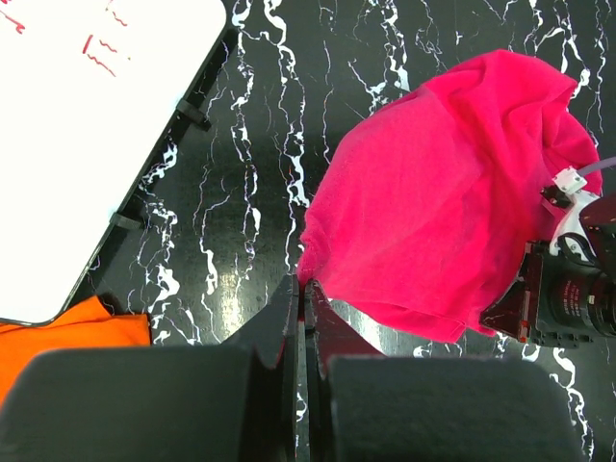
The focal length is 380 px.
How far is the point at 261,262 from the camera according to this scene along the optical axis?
443 mm

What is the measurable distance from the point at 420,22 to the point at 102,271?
0.481 m

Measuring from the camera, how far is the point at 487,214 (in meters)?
0.373

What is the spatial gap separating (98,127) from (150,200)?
98mm

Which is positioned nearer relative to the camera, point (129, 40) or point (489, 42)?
point (129, 40)

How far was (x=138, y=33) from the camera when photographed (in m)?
0.371

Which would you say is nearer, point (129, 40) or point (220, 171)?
point (129, 40)

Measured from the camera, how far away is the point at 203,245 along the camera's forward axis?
0.443m

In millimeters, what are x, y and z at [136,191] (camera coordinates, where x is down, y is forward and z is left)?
(-52, 442, 205)

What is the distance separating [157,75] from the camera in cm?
39.6

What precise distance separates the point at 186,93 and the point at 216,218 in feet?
0.477

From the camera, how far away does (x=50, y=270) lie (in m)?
0.396

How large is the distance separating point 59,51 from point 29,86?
4.1 centimetres

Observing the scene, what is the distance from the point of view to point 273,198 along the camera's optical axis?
0.443 meters

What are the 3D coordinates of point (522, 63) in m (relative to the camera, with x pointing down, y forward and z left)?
(-0.169, 0.366, -0.210)

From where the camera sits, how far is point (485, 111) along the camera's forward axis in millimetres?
349

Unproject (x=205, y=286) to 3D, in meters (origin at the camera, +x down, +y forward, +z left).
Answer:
(0.061, 0.443, 0.123)

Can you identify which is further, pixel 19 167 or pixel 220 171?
pixel 220 171

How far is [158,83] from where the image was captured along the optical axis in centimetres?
39.9

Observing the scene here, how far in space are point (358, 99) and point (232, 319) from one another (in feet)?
0.982

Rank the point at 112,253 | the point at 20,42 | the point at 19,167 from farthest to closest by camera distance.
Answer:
the point at 112,253, the point at 19,167, the point at 20,42

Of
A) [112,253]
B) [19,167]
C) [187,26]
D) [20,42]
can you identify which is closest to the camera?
[20,42]

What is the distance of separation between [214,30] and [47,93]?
0.602ft
